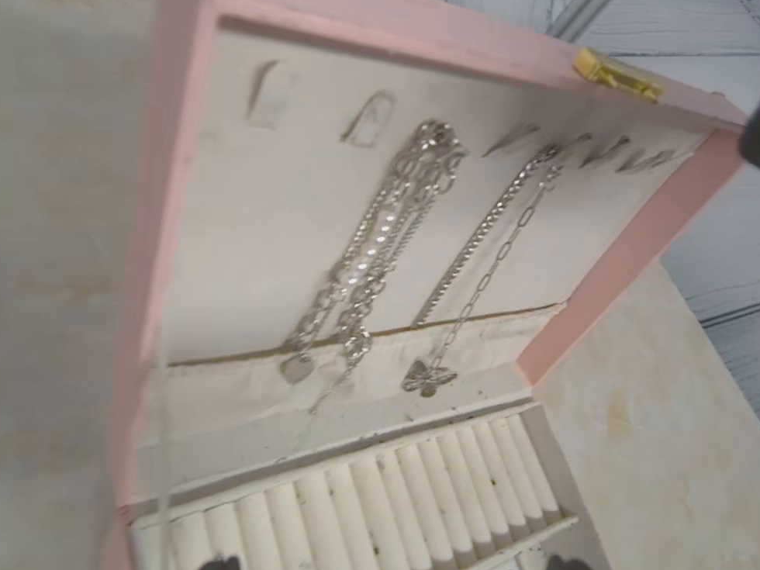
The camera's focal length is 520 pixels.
Hey, is the lid at pixel (181, 108) within 5.5 in of your fingertips right now?
yes
